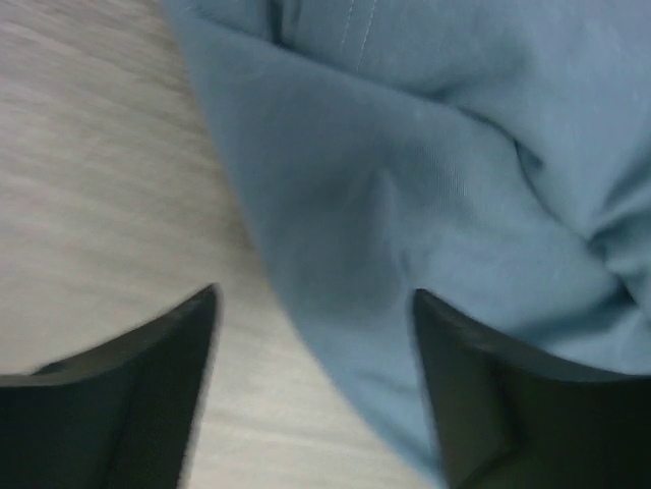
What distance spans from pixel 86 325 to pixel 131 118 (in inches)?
3.33

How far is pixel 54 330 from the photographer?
6.25 inches

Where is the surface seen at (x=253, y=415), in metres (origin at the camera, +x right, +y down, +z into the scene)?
(-0.034, 0.080, 0.189)

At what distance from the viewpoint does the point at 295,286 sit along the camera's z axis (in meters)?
0.17

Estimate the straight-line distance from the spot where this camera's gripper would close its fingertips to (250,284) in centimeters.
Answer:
3.5

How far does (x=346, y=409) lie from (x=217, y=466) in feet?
0.23

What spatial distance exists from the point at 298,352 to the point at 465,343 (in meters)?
0.10

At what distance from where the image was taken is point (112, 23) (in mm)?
133

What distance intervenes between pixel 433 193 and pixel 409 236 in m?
0.02

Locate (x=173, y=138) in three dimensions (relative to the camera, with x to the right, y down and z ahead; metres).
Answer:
(-0.057, -0.040, 0.147)

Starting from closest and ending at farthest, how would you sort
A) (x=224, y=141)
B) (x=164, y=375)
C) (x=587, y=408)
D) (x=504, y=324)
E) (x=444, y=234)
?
(x=587, y=408), (x=164, y=375), (x=224, y=141), (x=444, y=234), (x=504, y=324)

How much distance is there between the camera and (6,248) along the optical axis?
0.15 meters

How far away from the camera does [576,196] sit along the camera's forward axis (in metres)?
0.17

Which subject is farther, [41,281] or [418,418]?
[418,418]

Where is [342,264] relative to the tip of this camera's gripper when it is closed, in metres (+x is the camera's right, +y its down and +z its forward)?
(0.010, -0.011, 0.019)

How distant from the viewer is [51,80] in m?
0.14

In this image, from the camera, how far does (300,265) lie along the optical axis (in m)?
0.17

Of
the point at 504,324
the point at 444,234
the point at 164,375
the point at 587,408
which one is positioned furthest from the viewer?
the point at 504,324

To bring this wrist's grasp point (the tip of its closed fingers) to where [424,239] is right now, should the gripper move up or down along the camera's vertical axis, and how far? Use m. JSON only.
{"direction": "up", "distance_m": 0.021}

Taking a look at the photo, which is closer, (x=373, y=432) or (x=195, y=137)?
(x=195, y=137)

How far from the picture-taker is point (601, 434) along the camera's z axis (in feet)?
0.18

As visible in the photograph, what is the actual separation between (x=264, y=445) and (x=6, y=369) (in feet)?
0.38

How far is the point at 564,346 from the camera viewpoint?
0.657 feet

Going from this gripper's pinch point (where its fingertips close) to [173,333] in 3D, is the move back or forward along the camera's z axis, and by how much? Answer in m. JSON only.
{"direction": "back", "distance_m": 0.048}

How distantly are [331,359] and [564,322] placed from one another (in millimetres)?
122

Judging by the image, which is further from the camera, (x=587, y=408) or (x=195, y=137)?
(x=195, y=137)

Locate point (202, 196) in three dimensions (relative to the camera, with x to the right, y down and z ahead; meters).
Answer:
(-0.048, -0.020, 0.155)
